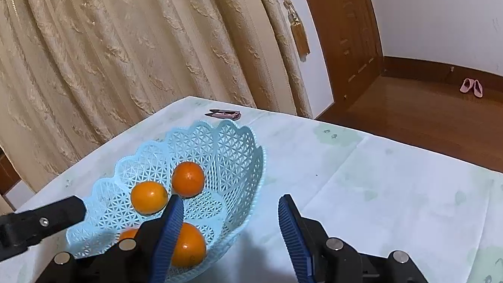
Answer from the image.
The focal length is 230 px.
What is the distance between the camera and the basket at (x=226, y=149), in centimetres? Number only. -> 25.0
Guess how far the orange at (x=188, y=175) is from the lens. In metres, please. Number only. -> 0.237
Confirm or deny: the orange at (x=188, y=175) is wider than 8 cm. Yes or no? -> No
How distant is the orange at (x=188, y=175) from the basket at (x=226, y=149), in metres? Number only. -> 0.049
